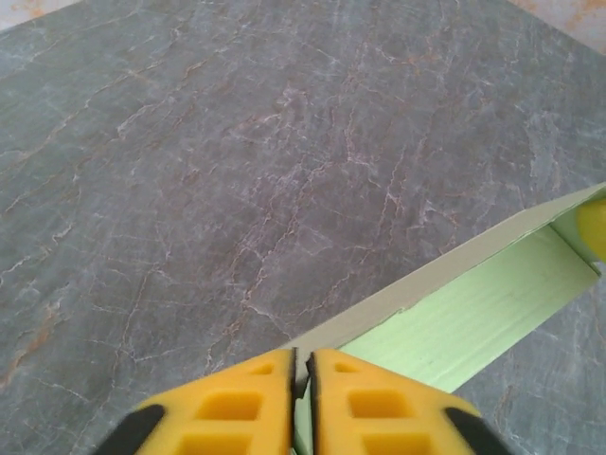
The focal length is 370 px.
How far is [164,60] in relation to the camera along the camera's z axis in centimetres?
33.0

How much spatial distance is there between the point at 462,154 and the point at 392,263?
0.439 feet

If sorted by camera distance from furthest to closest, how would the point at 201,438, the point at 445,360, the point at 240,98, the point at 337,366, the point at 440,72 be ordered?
the point at 440,72 → the point at 240,98 → the point at 445,360 → the point at 337,366 → the point at 201,438

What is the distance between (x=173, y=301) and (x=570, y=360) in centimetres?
26.7

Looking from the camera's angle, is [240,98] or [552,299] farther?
[240,98]

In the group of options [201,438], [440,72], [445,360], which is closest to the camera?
[201,438]

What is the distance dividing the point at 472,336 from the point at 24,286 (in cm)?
24.7

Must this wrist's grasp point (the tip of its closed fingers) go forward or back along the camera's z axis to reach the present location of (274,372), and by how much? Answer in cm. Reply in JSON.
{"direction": "back", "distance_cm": 1.7}

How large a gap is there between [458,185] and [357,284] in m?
0.132

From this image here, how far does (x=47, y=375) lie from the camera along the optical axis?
203 millimetres

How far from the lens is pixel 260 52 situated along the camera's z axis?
35.3cm

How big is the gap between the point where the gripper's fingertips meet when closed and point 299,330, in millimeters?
145

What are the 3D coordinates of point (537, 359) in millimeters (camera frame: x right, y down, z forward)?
(161, 88, 248)

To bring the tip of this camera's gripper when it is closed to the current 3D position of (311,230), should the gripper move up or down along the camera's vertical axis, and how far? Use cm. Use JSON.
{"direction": "up", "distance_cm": 3.3}

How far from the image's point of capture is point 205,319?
23.0 cm

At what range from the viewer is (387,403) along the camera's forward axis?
0.070 meters

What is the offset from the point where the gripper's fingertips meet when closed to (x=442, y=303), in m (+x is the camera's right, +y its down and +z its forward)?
(0.055, -0.005, 0.051)

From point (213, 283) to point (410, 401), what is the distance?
0.628ft

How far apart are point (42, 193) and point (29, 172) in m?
0.022

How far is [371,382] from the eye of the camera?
72 mm

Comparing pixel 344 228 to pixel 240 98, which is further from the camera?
pixel 240 98

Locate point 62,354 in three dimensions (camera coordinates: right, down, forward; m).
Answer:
(-0.134, 0.072, 0.209)

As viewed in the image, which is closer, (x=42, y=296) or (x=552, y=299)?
(x=552, y=299)

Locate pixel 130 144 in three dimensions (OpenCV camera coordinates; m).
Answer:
(-0.128, -0.064, 0.282)

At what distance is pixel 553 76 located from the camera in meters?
0.404

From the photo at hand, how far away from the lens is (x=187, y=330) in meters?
0.225

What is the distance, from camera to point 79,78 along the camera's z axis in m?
0.306
